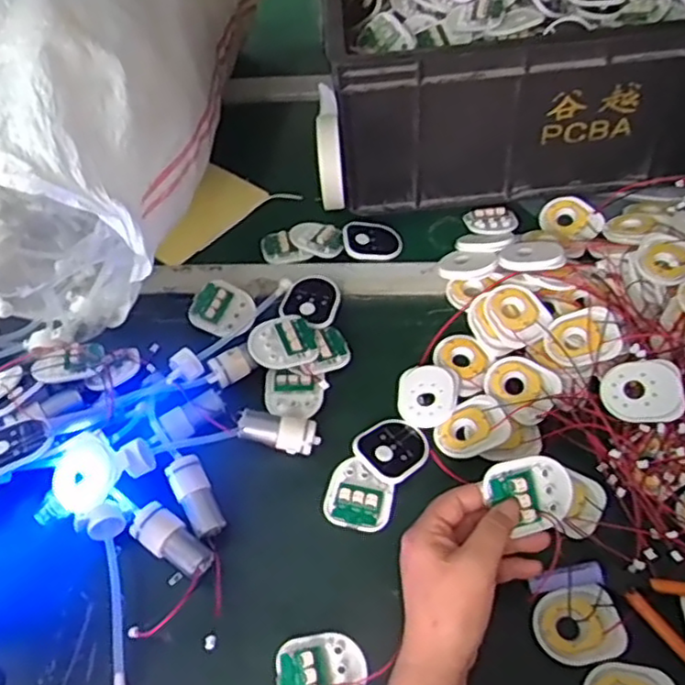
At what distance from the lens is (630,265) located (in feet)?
1.886

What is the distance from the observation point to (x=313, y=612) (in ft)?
1.601

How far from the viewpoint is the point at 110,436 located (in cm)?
52.7

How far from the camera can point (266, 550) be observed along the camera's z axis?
1.660ft

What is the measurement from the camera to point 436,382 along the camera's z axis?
554mm

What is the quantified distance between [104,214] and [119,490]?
0.224 m

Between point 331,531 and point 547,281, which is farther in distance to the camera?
point 547,281

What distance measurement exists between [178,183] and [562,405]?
1.291 ft

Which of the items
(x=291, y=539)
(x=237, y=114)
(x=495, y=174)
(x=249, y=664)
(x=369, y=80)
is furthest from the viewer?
(x=237, y=114)

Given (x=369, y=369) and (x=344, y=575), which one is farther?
(x=369, y=369)

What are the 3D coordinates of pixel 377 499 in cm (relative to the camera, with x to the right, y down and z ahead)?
(2.6, 11.8, 50.4)

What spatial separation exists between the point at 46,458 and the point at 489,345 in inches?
14.50

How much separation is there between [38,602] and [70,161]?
341 mm

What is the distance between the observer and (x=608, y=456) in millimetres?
507

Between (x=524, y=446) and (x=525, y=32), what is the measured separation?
40.8 centimetres

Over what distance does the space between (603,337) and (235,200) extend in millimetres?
398

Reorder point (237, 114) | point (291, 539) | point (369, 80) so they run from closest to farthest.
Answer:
point (291, 539) → point (369, 80) → point (237, 114)

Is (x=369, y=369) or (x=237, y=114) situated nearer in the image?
(x=369, y=369)

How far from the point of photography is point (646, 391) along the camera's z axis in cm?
50.7

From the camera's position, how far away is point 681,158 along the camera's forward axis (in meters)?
0.598

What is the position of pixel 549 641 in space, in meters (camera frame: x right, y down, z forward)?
(0.138, 0.199, 0.449)

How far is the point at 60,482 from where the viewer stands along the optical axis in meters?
0.507

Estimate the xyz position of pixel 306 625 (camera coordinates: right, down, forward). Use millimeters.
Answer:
(-26, 203, 481)
